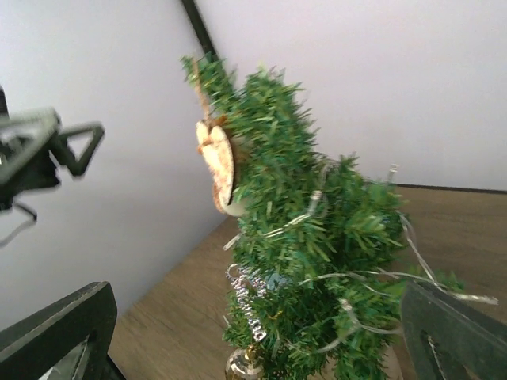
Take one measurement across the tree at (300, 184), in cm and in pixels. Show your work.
Actual size ~ 22.7 cm
Opposite edges: (285, 84), (327, 360)
Size in pixels = sqrt((327 - 285)**2 + (360 - 84)**2) = 279 px
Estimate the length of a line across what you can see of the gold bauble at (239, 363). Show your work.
Actual size ~ 3.2 cm
Opposite edges: (226, 363), (260, 363)
Size in pixels = 260 - 226 = 34 px
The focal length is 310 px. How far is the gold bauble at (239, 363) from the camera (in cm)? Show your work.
Depth = focal length * actual size / size in pixels = 310 * 3.2 / 34 = 29.2 cm
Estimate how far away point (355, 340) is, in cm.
22.0
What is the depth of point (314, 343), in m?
0.234
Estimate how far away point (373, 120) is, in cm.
75.7
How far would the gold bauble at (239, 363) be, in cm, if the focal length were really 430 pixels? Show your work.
Depth = focal length * actual size / size in pixels = 430 * 3.2 / 34 = 40.5 cm
